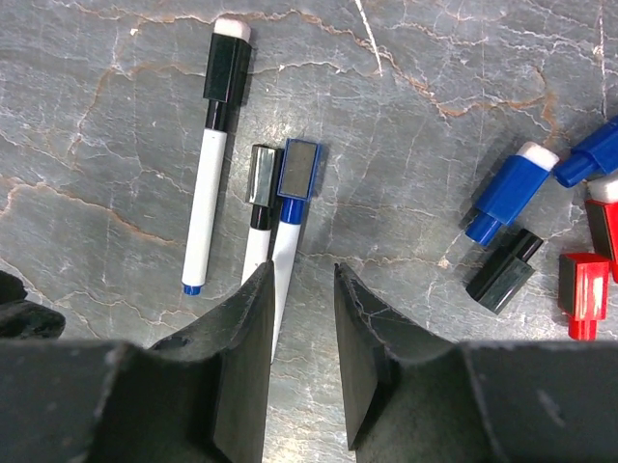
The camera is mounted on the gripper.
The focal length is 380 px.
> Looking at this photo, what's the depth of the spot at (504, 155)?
14 cm
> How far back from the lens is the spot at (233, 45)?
14 cm
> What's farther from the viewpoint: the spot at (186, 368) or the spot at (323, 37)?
The spot at (323, 37)
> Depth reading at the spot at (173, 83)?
15 cm
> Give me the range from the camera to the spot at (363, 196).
15 cm
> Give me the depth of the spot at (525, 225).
15 cm
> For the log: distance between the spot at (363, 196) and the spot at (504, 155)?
6 cm
